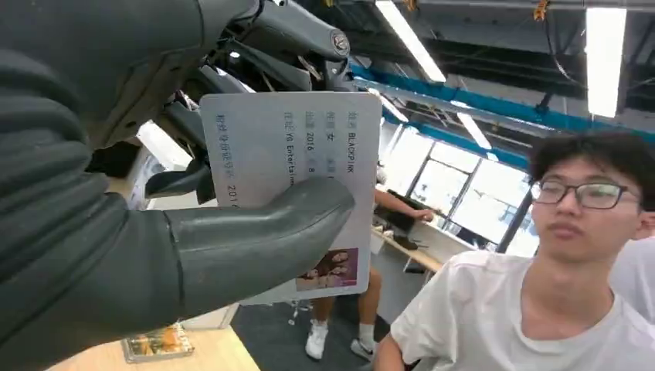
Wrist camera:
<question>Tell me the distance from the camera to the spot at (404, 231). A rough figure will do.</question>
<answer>2.7 metres</answer>
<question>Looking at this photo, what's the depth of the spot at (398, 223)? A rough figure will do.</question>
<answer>2.7 metres</answer>
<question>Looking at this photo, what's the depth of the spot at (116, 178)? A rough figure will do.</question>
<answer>1.0 metres</answer>
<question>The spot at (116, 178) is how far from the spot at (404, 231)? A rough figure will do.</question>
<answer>2.1 metres</answer>
